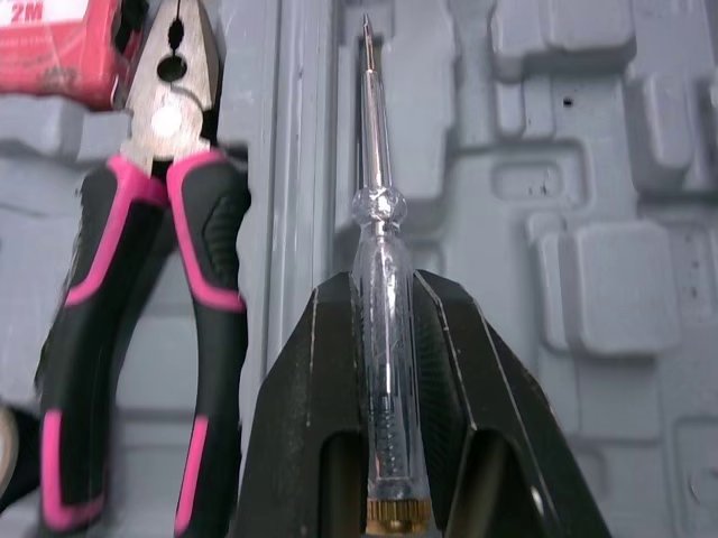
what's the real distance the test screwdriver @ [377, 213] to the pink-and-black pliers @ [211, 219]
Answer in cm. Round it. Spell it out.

five centimetres

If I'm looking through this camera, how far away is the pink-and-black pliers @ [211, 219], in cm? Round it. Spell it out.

twelve centimetres

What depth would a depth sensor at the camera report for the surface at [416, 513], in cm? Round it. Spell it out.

eight centimetres

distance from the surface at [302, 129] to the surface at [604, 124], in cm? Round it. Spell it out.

eight centimetres

